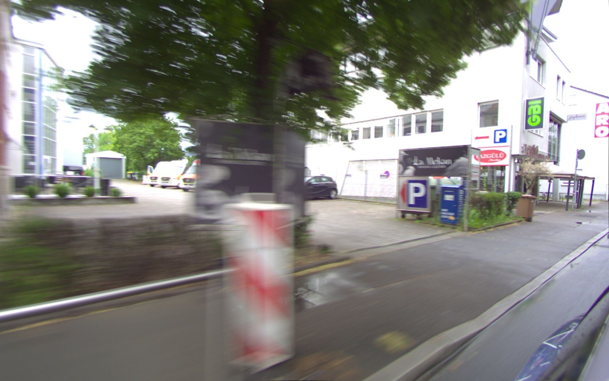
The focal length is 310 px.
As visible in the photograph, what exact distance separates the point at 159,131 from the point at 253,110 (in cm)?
268

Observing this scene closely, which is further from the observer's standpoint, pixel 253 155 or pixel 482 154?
pixel 482 154

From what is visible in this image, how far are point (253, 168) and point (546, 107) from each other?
2477cm

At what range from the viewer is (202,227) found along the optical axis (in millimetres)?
4384

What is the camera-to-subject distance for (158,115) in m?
5.86

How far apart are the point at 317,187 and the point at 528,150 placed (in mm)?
12817

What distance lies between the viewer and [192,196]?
4.57m

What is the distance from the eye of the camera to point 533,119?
60.0 feet

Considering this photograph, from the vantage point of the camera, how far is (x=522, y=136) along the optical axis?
59.8 feet

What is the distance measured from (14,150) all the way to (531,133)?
109 ft

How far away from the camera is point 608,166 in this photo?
3318 centimetres

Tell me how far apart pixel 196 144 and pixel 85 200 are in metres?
10.6

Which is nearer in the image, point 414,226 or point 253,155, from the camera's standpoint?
point 253,155

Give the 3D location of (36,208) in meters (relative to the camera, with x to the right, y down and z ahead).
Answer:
(-8.92, 0.72, 10.65)

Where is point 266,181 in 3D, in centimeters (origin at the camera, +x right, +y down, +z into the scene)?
(-51, -8, 473)

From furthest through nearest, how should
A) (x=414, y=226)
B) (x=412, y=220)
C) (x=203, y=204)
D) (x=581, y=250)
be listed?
(x=412, y=220)
(x=414, y=226)
(x=581, y=250)
(x=203, y=204)

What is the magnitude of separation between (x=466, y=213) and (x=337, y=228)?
444 cm

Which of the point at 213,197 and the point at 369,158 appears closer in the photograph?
the point at 213,197

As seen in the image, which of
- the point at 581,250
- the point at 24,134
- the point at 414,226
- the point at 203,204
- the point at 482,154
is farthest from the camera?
the point at 24,134

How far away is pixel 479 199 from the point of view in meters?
10.2

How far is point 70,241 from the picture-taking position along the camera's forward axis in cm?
334

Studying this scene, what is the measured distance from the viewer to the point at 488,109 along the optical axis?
22676 mm

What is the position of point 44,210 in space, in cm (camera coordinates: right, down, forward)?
(-862, 75, 1059)
